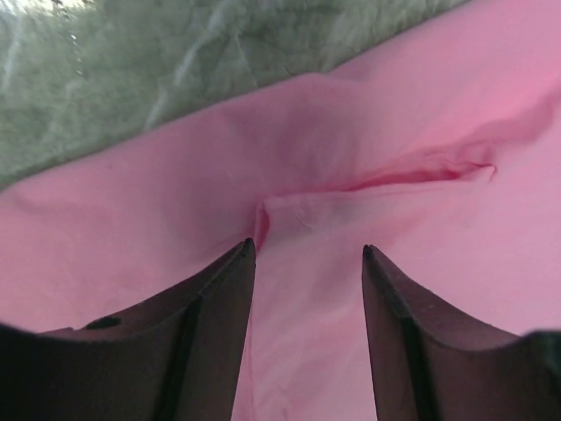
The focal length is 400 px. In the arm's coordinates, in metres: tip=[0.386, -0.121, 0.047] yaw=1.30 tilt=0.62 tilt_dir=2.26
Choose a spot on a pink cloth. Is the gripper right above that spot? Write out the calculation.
Pink cloth: at (478, 146)
Where the gripper would land: (287, 223)
Offset right in the image: about 0.099 m
Offset up in the image: about 0.025 m
Image right, in the arm's axes = (cos(yaw), sin(yaw)) = (cos(1.30), sin(1.30)) = (0.267, 0.964)
Image up, in the arm's axes = (-sin(yaw), cos(yaw)) = (-0.964, 0.267)
Move = offset right * image right + offset up * image up = 0.099 * (0.267, 0.964) + 0.025 * (-0.964, 0.267) = (0.002, 0.102) m
New position = tip + move = (0.386, -0.121) + (0.002, 0.102) = (0.388, -0.019) m
Length of the move = sqrt(0.002^2 + 0.102^2) = 0.102 m
Lined up (within 0.02 m)? 0.102 >= 0.02, so no
